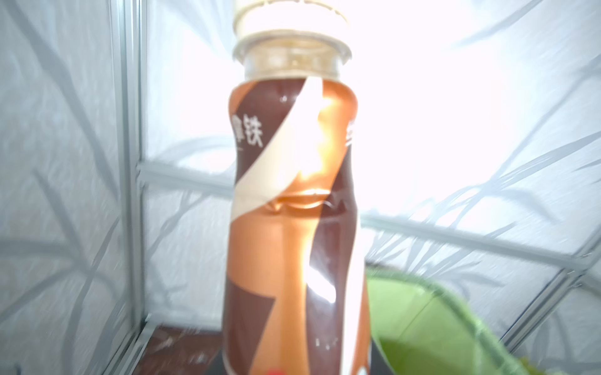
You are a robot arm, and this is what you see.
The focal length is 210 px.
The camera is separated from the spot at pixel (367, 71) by 40.0 centimeters.
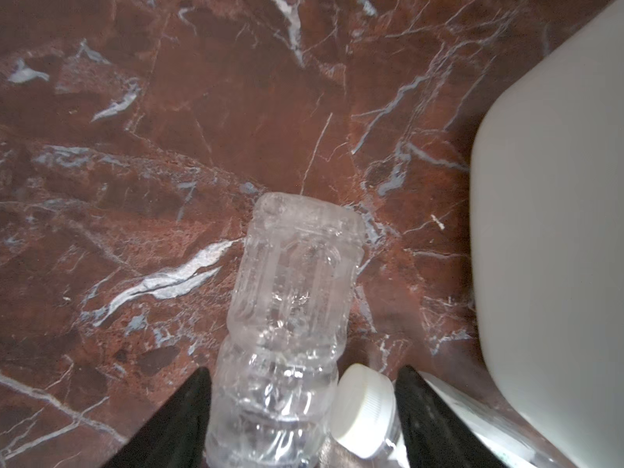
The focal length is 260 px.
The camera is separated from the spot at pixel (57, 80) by 16.3 centimeters.
